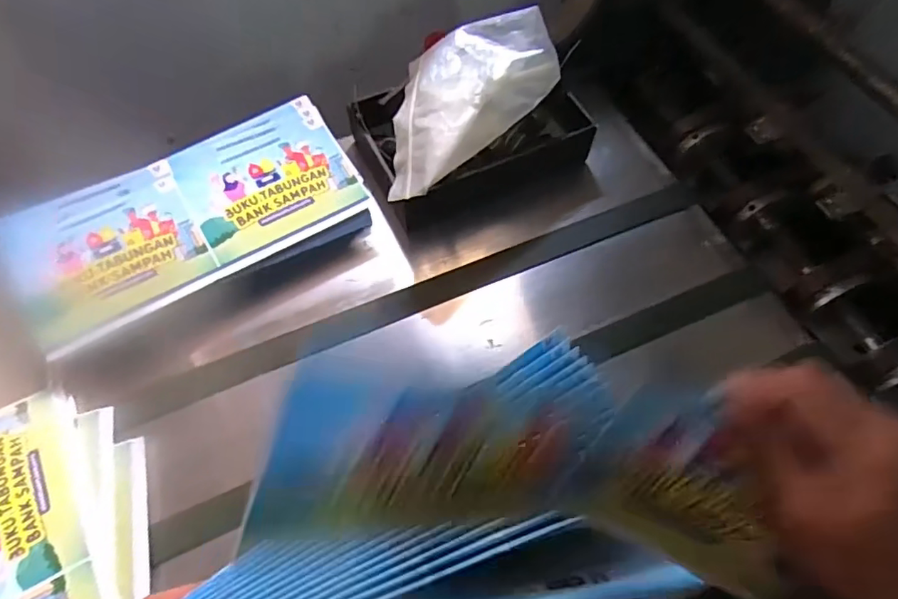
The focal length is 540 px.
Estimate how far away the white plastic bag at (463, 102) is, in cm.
50.6
